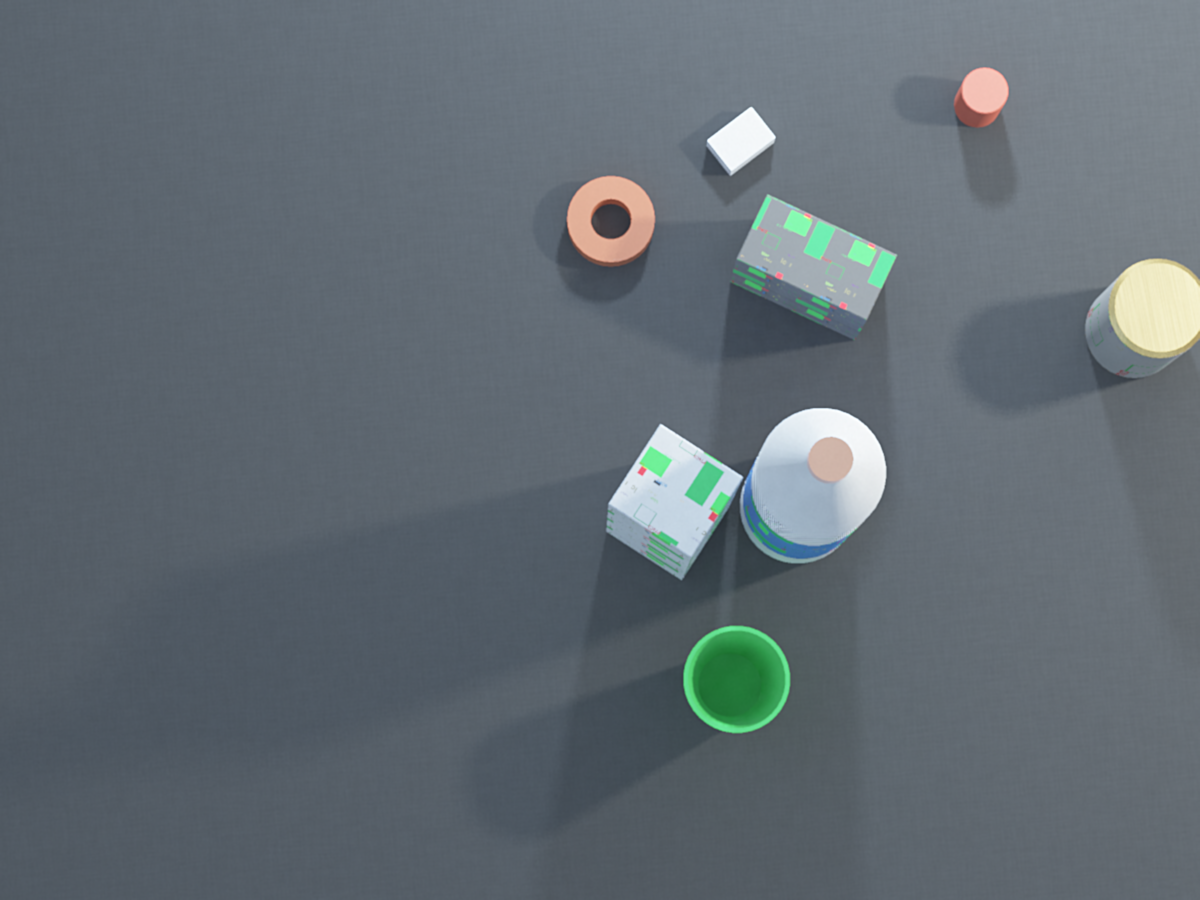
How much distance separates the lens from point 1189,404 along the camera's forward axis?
2251 millimetres

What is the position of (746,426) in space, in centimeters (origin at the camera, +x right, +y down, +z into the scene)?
(11.3, -1.8, 224.8)

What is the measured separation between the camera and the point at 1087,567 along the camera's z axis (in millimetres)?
2236

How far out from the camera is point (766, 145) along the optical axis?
89.07 inches

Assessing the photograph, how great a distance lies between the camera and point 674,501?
80.01 inches

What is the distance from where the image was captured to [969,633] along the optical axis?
87.77 inches

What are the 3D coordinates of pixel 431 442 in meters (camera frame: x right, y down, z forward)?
(-0.130, -0.006, 2.245)

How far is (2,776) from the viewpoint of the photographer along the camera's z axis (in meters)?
2.213

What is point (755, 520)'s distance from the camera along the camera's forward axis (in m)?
2.132

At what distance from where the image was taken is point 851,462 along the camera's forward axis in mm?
1932

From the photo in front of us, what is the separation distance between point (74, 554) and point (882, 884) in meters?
0.664

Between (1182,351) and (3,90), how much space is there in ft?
3.038

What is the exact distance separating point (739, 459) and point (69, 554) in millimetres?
518

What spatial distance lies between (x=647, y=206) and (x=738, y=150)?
8.3 cm

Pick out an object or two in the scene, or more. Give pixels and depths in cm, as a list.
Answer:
- bottle (812,485): 195.9 cm
- cup (736,679): 222.0 cm
